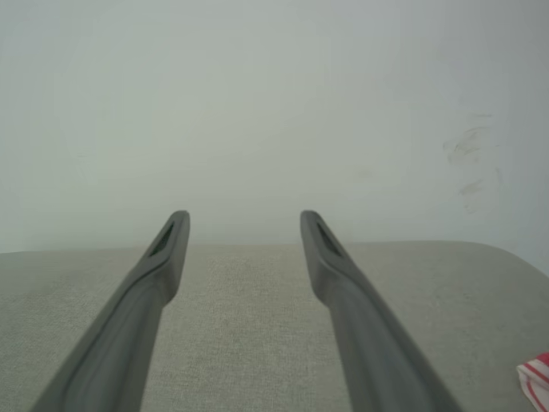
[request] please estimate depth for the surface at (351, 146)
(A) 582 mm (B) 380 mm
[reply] (A)
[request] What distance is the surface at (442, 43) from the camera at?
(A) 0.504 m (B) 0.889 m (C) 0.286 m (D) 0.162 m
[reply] (A)
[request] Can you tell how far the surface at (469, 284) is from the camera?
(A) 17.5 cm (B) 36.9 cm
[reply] (B)
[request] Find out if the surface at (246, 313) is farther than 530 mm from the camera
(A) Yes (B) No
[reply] (B)
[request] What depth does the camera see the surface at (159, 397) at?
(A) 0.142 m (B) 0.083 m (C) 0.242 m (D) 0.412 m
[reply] (C)
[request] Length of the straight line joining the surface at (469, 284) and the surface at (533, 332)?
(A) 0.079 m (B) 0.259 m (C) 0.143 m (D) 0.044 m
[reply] (A)
